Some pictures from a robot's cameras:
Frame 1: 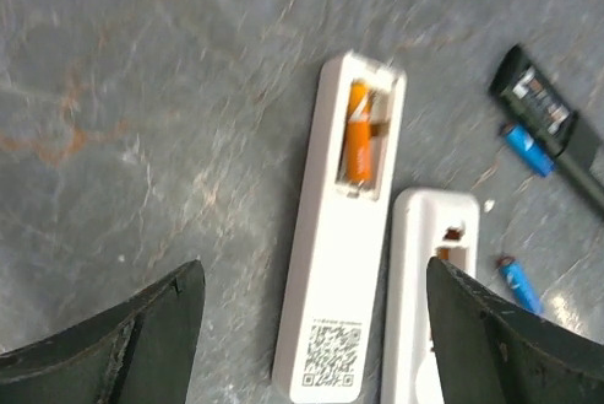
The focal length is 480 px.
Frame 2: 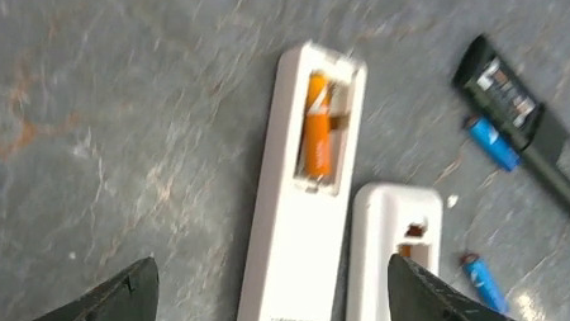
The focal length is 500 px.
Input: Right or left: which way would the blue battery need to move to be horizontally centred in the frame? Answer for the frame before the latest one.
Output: left
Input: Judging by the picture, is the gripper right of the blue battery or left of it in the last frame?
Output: left
